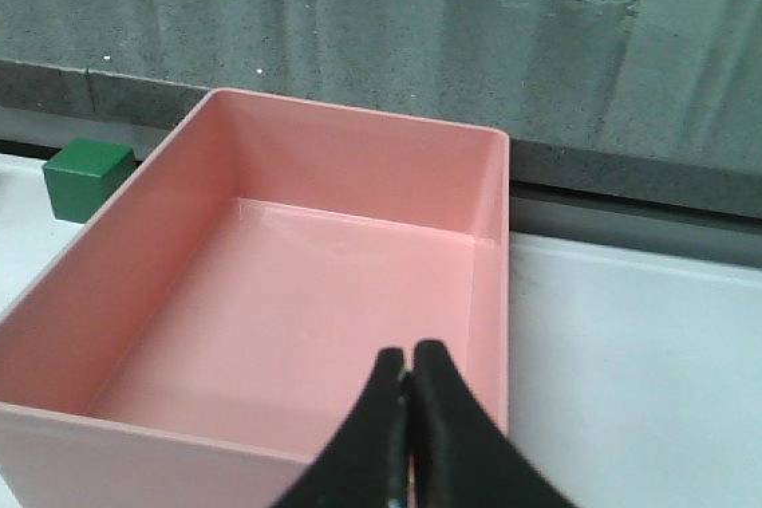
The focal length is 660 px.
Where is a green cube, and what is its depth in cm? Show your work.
Location: (82, 176)
Opposite edges: (52, 205), (113, 144)
Span in pixels = √((113 − 52)² + (205 − 144)²) = 86 px
Physical span ≈ 6.8 cm
Distance from the camera = focal length × physical span / span in pixels = 660 × 6.8 / 86 = 52.2 cm
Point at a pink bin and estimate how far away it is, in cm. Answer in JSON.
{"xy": [186, 357], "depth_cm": 42.7}
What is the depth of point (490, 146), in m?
0.528
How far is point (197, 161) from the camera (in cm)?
49.9
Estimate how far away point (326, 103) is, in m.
0.525
